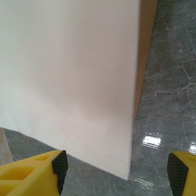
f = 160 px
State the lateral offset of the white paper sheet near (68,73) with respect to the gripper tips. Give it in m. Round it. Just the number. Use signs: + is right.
-0.03

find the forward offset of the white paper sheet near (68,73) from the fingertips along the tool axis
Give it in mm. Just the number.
29

